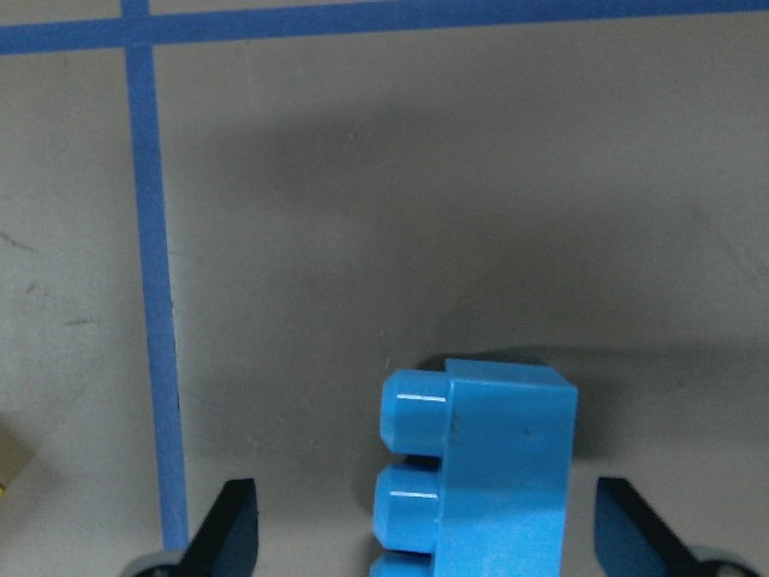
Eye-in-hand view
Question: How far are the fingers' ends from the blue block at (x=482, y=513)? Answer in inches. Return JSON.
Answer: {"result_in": 0.8}

